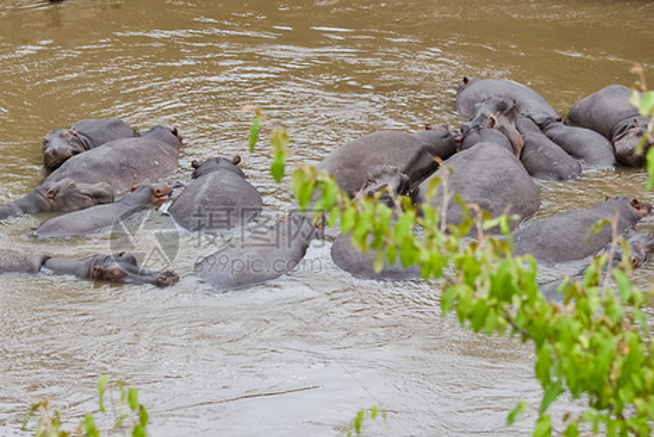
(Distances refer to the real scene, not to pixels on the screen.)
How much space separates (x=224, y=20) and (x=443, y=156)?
6.15m

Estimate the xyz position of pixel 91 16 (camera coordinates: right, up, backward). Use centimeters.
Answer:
(-219, 189, -2147)

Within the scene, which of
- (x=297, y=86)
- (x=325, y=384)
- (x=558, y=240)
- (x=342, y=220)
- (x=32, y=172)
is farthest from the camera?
(x=297, y=86)

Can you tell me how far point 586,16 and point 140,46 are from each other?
4.38 metres

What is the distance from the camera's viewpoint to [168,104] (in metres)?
17.4

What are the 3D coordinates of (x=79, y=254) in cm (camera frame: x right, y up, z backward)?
(-137, -20, -1278)

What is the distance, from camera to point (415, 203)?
14.3m

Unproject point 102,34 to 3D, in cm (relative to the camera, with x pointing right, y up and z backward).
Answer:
(-198, 163, -2035)

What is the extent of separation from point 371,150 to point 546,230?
2.18 meters

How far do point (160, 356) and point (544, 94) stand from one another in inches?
326

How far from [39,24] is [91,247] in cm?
835

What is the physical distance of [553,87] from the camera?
18.3 meters

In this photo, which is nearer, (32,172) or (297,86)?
(32,172)

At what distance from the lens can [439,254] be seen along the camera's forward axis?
14.4ft

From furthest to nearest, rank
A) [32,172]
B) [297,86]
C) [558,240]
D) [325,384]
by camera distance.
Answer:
[297,86], [32,172], [558,240], [325,384]

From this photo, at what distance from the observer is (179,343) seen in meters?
10.5

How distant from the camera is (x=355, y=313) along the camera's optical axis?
11233 millimetres

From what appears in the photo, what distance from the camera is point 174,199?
13990 millimetres

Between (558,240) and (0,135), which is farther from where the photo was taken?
(0,135)

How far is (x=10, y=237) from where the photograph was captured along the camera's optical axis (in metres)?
13.3

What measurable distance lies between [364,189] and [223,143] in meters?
2.17

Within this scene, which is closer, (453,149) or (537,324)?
(537,324)

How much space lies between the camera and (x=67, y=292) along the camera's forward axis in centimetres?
1170
